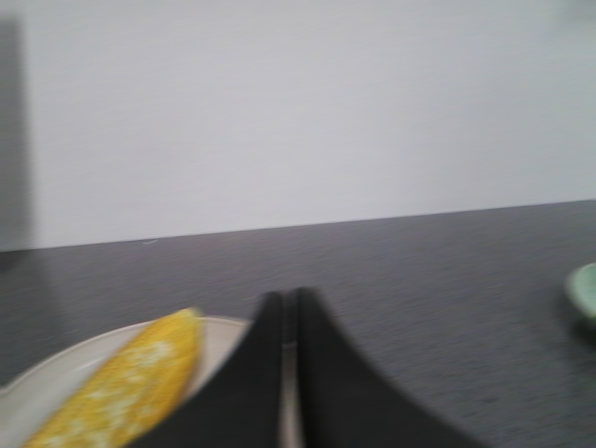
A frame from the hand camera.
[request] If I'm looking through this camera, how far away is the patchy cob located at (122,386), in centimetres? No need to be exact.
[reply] About 25 cm.
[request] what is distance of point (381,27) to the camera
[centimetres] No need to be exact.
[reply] About 61 cm.
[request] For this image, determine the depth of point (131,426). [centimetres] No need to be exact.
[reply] About 23 cm.
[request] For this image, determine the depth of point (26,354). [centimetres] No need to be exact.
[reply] About 35 cm.
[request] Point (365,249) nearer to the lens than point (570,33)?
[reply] Yes.
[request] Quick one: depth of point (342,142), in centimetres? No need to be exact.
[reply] About 65 cm.
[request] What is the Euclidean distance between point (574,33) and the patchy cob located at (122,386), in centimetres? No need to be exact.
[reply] About 71 cm.
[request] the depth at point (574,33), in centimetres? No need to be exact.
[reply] About 64 cm.
